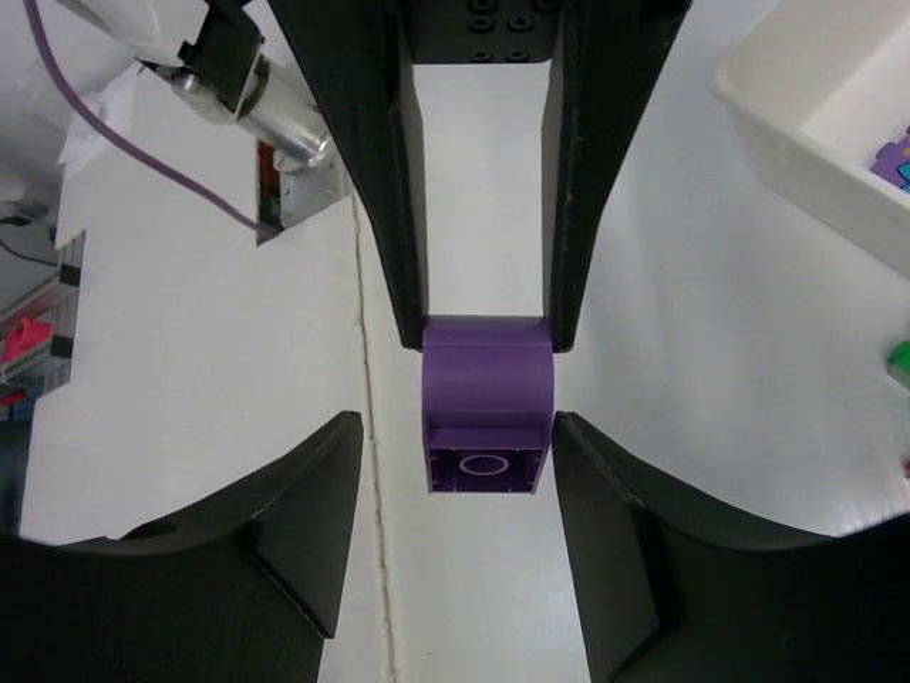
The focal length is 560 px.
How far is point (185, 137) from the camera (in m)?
0.70
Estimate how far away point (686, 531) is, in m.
0.07
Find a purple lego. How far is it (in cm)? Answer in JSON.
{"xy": [488, 366], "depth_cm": 13.5}
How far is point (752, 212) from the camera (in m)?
0.32
